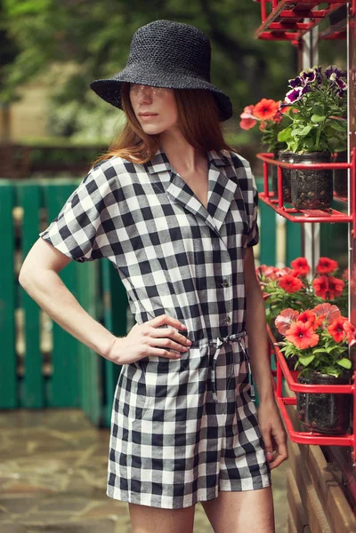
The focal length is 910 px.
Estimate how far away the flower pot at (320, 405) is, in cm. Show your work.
Opposite edges: (325, 375), (325, 435)
Actual size ≈ 15.0 cm
Apparent size = 435 − 375 = 60 px
Depth = focal length × actual size / apparent size = 910 × 15.0 / 60 = 227.5 cm
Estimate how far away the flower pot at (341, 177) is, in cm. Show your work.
Opposite edges: (341, 151), (341, 197)
Actual size ≈ 14.6 cm
Apparent size = 197 − 151 = 46 px
Depth = focal length × actual size / apparent size = 910 × 14.6 / 46 = 288.8 cm
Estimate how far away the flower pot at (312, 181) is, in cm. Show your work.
Opposite edges: (311, 152), (311, 209)
Actual size ≈ 14.8 cm
Apparent size = 209 − 152 = 57 px
Depth = focal length × actual size / apparent size = 910 × 14.8 / 57 = 236.3 cm
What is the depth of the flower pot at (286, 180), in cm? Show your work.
Opposite edges: (284, 150), (290, 203)
Actual size ≈ 14.7 cm
Apparent size = √((290 − 284)² + (203 − 150)²) = 53 px
Depth = focal length × actual size / apparent size = 910 × 14.7 / 53 = 252.4 cm
